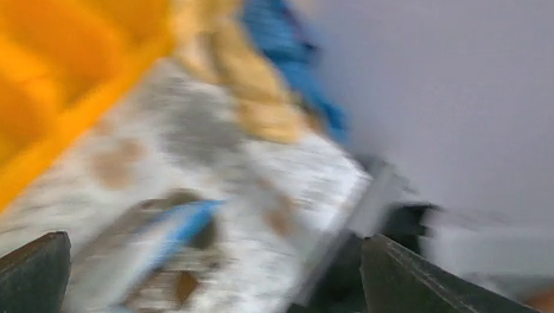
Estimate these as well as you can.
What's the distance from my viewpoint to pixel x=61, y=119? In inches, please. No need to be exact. approx. 18 in
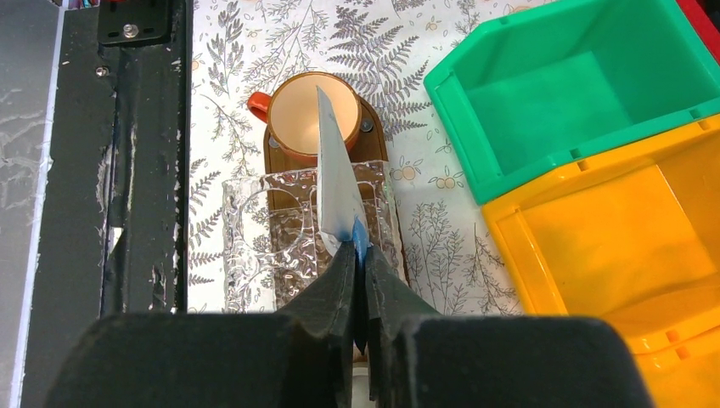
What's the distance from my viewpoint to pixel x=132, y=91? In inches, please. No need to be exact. approx. 14 in
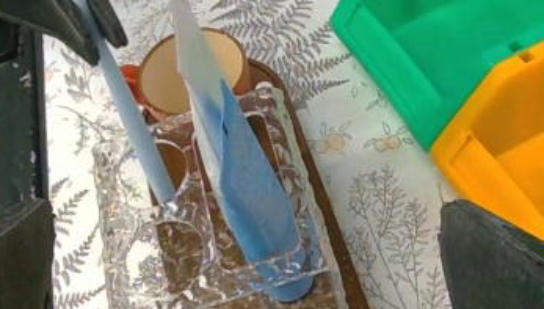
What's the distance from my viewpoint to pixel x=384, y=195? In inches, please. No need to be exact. approx. 16 in
